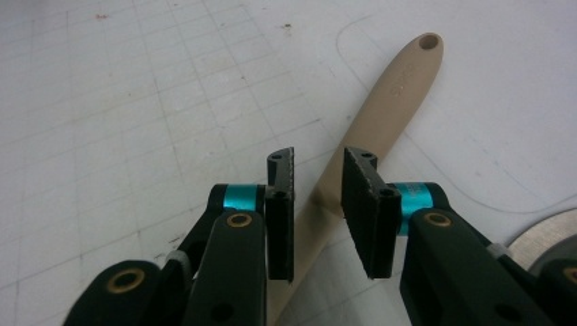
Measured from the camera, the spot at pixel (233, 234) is 2.4 inches away.
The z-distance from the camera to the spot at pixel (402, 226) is 2.8 inches.
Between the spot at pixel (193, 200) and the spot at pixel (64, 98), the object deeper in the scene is the spot at pixel (64, 98).
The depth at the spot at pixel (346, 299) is 4.0 inches.
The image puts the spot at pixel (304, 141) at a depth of 5.4 inches.
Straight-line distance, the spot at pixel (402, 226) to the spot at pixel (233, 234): 1.6 inches.
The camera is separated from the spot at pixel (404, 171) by 4.9 inches.
